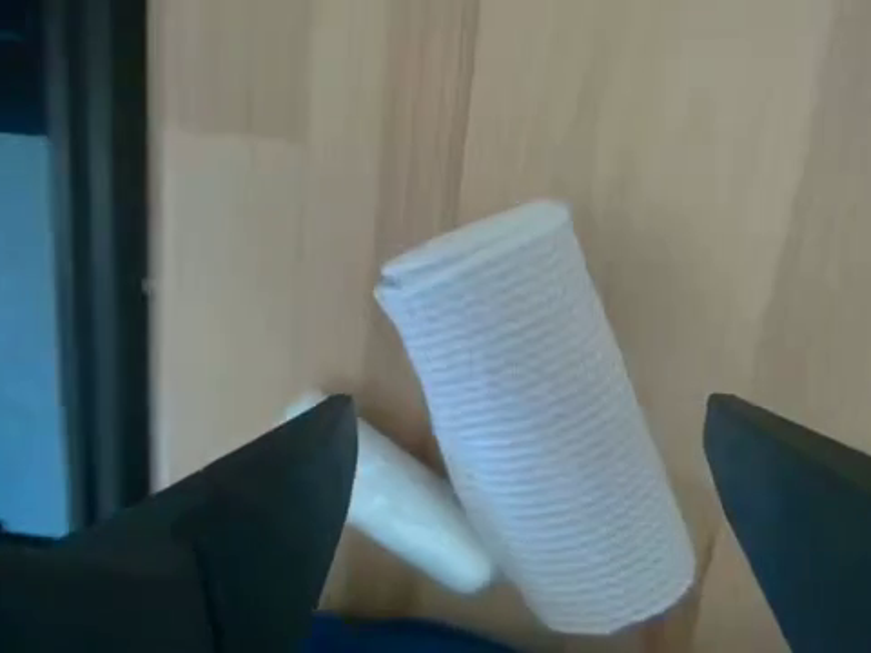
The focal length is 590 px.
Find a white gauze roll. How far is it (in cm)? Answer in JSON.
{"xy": [487, 298], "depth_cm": 13.0}
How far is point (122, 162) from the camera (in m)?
0.170
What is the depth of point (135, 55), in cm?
16.4
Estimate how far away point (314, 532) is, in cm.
7.8
